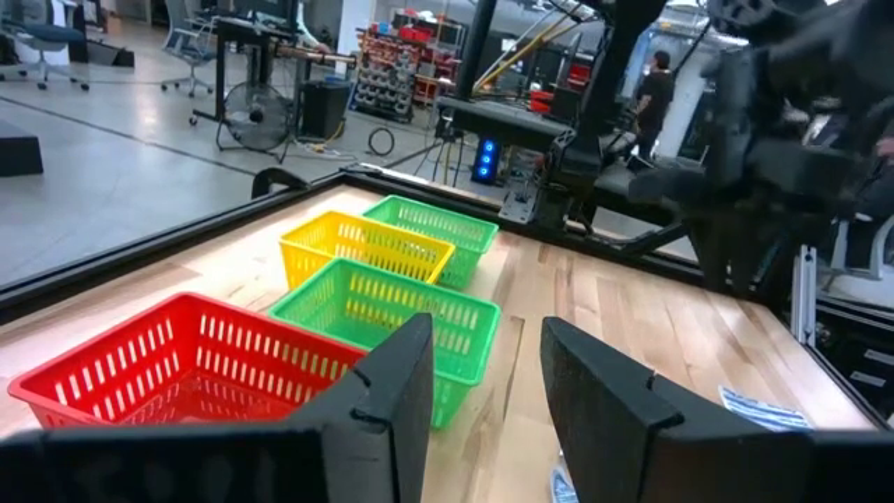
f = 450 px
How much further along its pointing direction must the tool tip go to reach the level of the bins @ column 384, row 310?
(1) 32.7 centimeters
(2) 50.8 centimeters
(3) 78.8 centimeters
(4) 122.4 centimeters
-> (1)
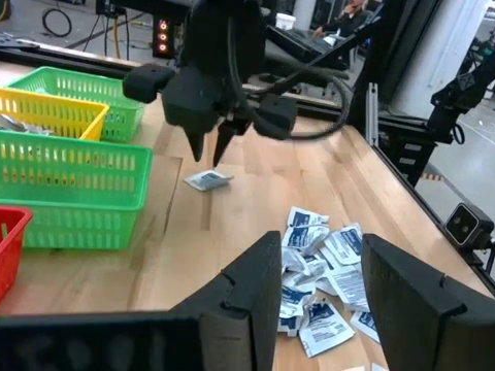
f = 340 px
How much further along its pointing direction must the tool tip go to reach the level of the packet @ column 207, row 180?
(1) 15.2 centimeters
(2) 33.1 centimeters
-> (2)
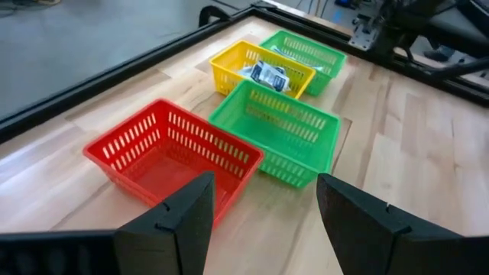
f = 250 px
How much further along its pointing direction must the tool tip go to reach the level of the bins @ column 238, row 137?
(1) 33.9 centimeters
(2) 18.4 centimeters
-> (2)
